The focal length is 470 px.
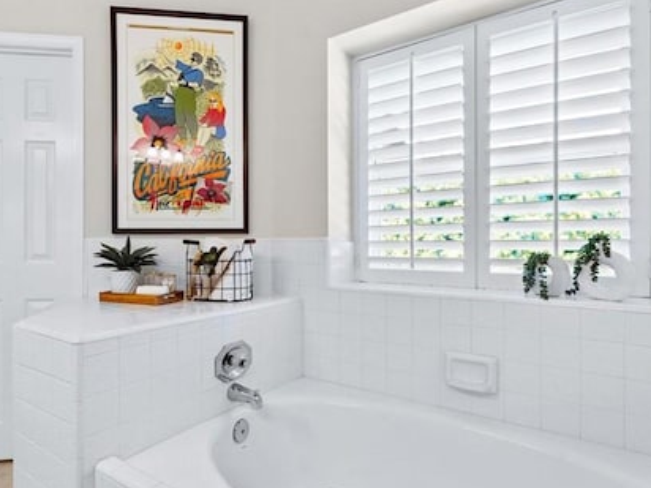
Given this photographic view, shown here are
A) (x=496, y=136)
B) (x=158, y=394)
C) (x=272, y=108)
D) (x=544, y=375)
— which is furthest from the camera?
(x=272, y=108)

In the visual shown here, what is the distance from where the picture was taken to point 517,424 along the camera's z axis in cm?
163

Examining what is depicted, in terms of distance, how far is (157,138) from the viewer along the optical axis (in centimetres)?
213

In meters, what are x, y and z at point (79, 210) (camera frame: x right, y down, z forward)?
(-1.13, -0.15, 2.05)

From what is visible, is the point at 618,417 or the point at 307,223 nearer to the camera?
the point at 618,417

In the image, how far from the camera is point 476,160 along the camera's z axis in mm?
1979

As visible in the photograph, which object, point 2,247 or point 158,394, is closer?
point 158,394

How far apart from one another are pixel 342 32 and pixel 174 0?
81cm

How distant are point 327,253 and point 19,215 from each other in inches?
57.8

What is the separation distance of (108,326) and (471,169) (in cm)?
148

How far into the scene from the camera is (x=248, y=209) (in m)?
2.28

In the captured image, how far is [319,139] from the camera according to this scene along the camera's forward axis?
220 centimetres

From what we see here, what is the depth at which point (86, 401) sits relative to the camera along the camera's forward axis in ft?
3.80

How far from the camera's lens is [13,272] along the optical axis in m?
2.08

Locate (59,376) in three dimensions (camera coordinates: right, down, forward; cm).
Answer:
(-72, 36, 119)

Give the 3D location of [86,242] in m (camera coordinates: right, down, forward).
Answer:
(-1.10, -0.01, 2.06)

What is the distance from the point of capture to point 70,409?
45.6 inches

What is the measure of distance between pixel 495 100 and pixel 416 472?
1.40 metres

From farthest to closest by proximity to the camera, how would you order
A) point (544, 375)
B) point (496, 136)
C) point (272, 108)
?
1. point (272, 108)
2. point (496, 136)
3. point (544, 375)

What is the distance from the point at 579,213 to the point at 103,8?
7.10 ft

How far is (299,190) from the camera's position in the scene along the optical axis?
224 cm

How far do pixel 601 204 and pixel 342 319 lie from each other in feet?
3.33

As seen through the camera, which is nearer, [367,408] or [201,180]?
[367,408]
